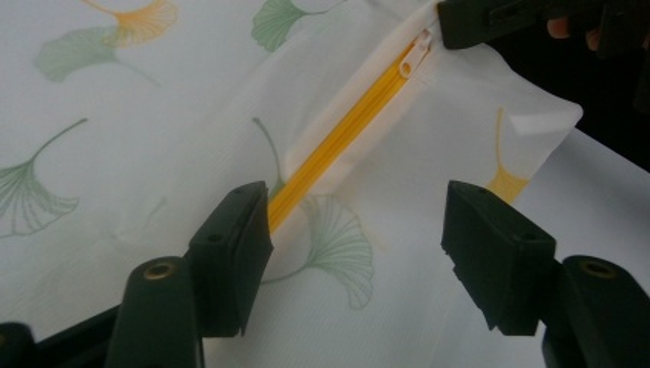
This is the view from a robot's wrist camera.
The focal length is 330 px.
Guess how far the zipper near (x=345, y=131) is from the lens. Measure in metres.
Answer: 0.170 m
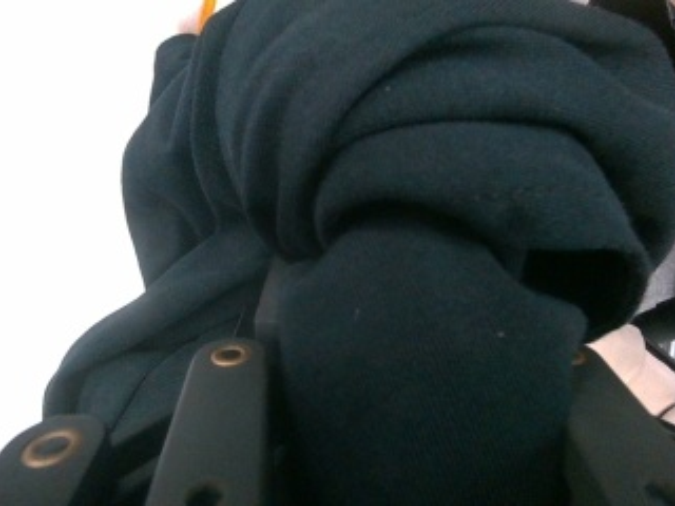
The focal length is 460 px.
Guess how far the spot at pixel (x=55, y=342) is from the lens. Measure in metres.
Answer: 0.227 m
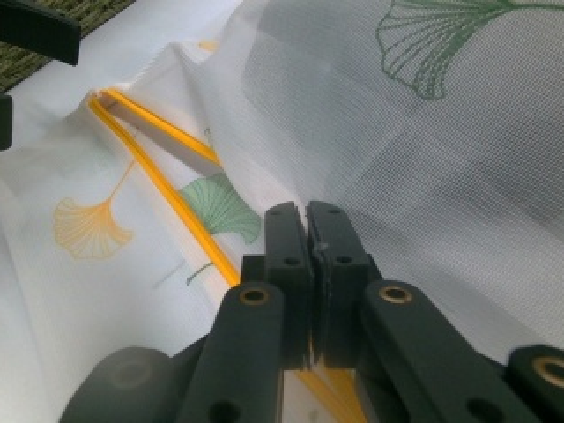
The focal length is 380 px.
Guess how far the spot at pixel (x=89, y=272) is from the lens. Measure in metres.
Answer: 0.178 m
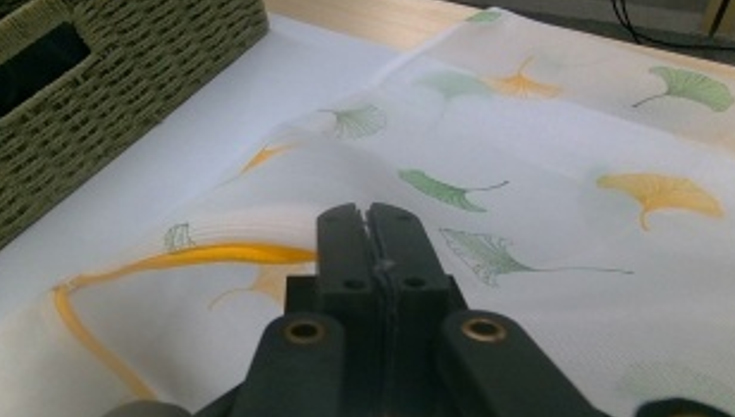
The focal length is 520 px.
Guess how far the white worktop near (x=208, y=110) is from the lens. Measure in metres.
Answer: 0.404 m
